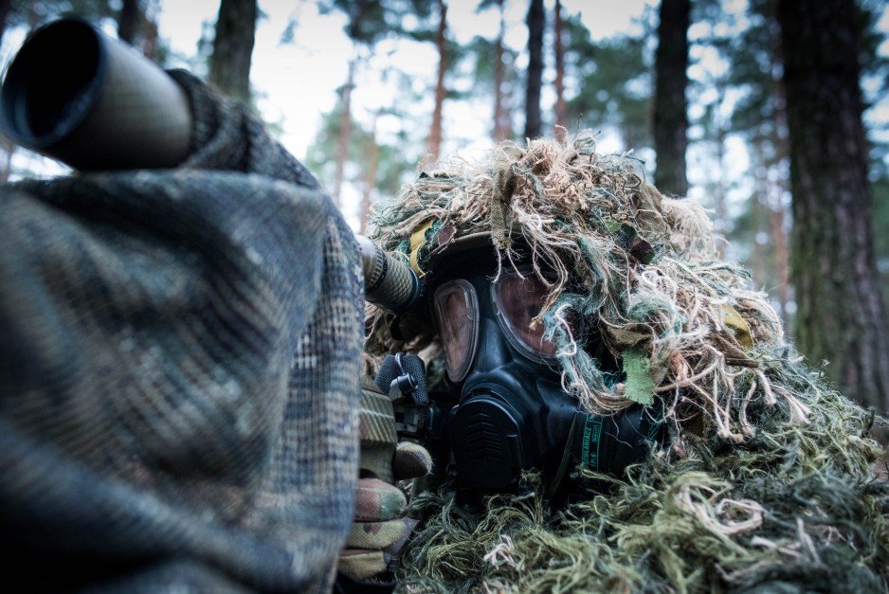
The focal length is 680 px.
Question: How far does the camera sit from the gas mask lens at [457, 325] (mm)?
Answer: 557

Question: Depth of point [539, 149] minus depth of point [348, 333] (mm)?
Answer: 162

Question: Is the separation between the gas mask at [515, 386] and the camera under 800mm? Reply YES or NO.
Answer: YES

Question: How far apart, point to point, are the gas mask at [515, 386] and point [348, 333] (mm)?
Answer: 176

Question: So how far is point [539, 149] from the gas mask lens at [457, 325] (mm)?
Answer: 154

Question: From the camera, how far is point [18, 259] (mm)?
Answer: 266

